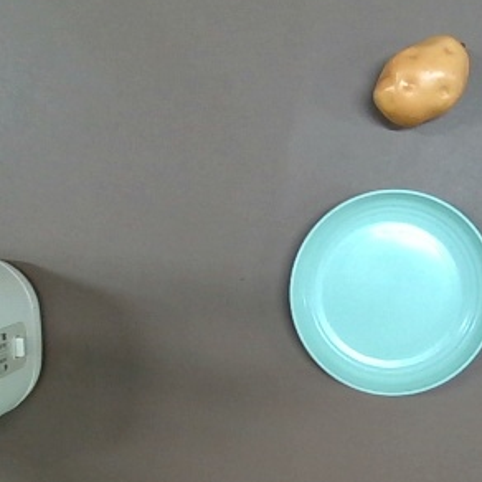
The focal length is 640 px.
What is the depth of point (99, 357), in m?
0.65
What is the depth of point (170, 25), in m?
0.60
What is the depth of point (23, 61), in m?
0.61
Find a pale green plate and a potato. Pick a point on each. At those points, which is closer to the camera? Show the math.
Pale green plate: at (395, 291), depth ≈ 62.5 cm
Potato: at (423, 80), depth ≈ 55.6 cm
Depths: 55.6 < 62.5
Answer: potato
